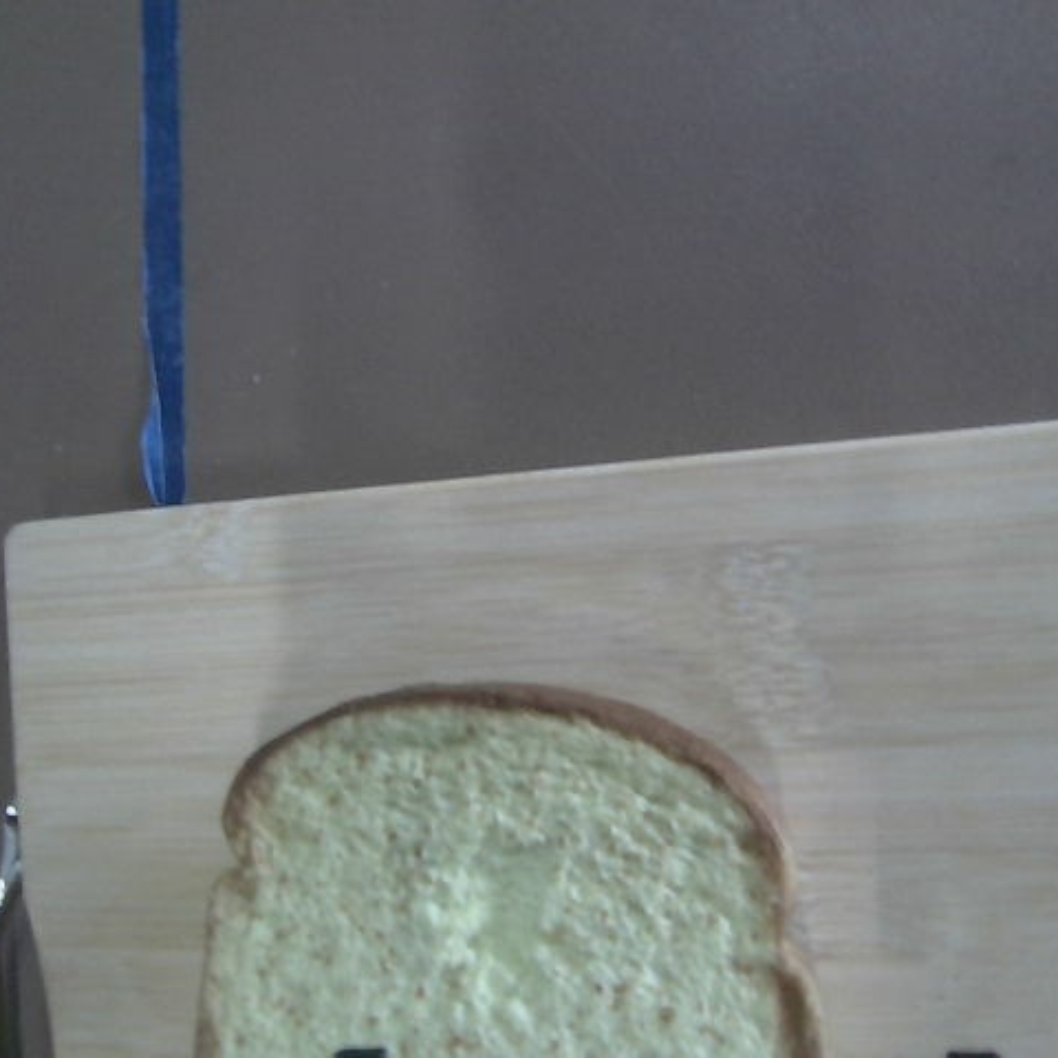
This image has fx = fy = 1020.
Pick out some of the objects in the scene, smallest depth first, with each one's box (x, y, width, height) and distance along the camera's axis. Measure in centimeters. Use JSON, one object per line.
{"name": "bread slice", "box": [196, 685, 624, 373], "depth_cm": 18.1}
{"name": "blue tape strip", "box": [141, 0, 44, 505], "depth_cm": 23.4}

